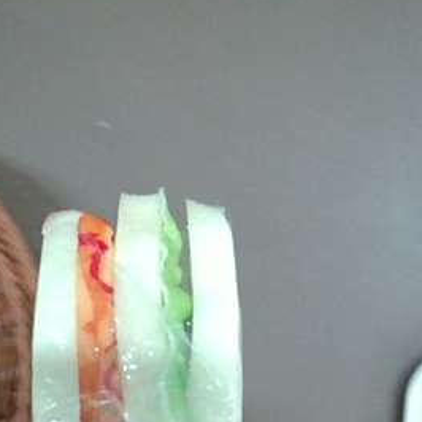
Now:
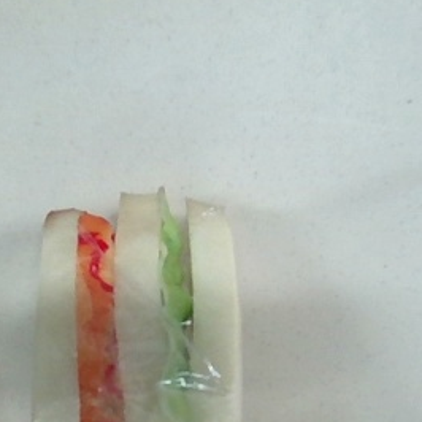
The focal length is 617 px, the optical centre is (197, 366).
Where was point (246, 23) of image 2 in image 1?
out of view
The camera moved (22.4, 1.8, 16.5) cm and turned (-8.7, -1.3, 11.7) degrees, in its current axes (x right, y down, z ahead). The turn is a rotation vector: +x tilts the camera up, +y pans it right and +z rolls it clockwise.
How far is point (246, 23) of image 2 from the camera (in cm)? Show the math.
Same point in image 1: out of view, so can't triangulate
Estimated depth ~ 17.5 cm
